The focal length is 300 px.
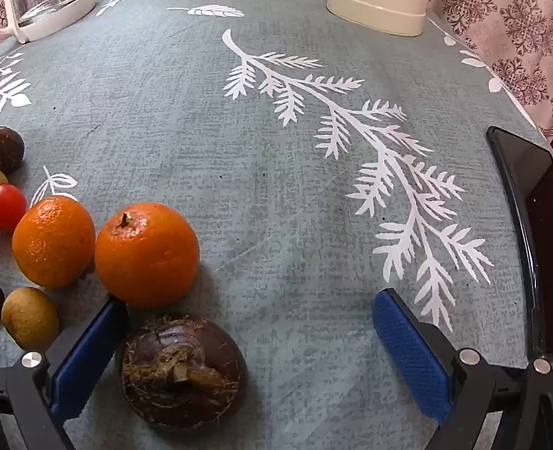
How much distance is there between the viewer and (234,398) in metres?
0.08

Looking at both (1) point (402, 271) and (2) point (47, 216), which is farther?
(1) point (402, 271)

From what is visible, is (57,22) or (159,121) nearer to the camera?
(159,121)

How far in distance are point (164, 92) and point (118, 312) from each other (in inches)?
5.99

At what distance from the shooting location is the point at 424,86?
0.679ft

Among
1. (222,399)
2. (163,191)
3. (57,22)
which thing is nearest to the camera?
(222,399)

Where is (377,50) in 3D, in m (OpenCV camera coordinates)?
(0.097, -0.156, 0.233)

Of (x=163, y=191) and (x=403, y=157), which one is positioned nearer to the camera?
(x=163, y=191)

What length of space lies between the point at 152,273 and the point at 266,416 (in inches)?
2.48

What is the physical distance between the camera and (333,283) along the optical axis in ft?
0.39

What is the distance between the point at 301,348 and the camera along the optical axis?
4.09 inches

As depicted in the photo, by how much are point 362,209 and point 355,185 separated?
0.01 meters

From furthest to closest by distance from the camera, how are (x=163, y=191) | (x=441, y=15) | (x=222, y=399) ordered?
1. (x=441, y=15)
2. (x=163, y=191)
3. (x=222, y=399)

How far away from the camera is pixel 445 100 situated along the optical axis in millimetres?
200

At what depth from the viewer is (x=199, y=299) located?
112 millimetres

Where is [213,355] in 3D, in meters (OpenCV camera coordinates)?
(-0.018, 0.039, 0.083)

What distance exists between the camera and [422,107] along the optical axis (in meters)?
0.19

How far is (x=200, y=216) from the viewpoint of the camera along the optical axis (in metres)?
0.13

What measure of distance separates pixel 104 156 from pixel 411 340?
6.83 inches

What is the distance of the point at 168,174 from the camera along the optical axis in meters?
0.14

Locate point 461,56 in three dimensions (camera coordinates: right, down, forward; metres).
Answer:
(0.213, -0.182, 0.252)

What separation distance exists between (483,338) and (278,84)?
19.0 cm

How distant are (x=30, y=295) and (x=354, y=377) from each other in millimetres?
128
